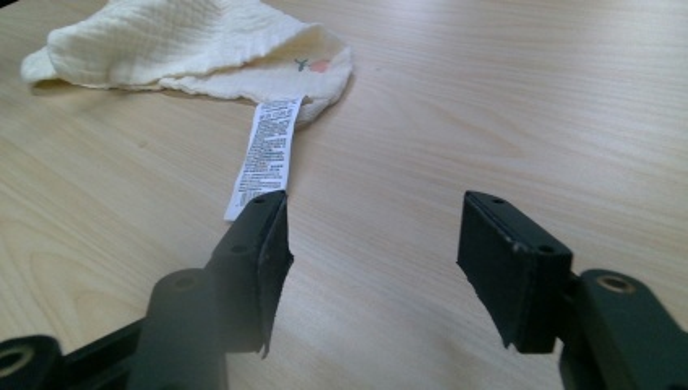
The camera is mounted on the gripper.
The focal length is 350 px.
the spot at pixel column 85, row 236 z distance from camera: 178 mm.
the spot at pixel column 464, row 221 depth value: 95 mm.
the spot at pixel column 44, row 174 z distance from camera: 215 mm.
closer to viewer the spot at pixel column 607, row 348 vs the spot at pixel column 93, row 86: The spot at pixel column 607, row 348.
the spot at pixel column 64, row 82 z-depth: 289 mm.
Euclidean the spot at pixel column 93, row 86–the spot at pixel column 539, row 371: 336 mm.
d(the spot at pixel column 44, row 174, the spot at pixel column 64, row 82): 120 mm.
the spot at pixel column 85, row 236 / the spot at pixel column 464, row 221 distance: 184 mm.
